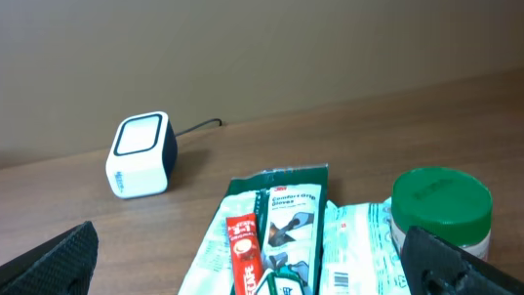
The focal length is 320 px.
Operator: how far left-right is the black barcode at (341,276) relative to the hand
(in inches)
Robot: 3 in right.
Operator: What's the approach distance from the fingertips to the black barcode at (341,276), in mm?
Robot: 113 mm.
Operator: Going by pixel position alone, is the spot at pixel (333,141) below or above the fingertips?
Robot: Above.
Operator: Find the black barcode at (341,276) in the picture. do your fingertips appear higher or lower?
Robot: Higher.
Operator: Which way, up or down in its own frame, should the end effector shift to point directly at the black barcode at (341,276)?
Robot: Down.
